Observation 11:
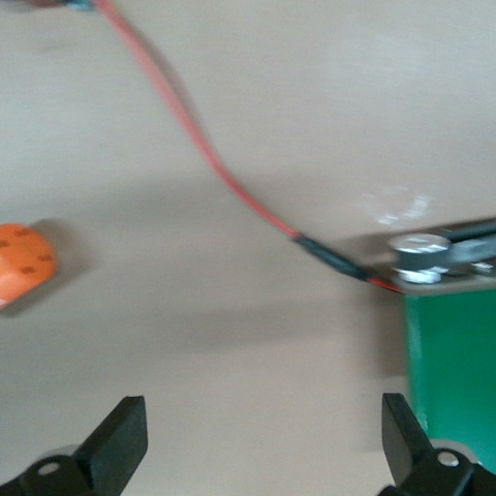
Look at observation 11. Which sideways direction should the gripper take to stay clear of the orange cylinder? right
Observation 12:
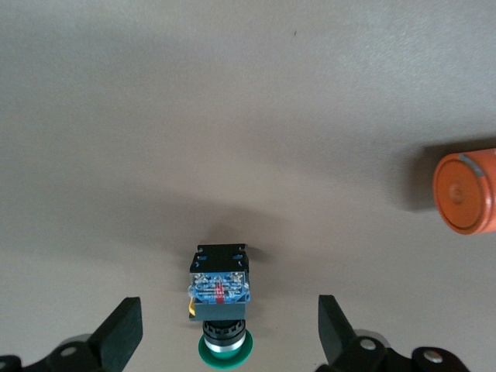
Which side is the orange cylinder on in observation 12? right
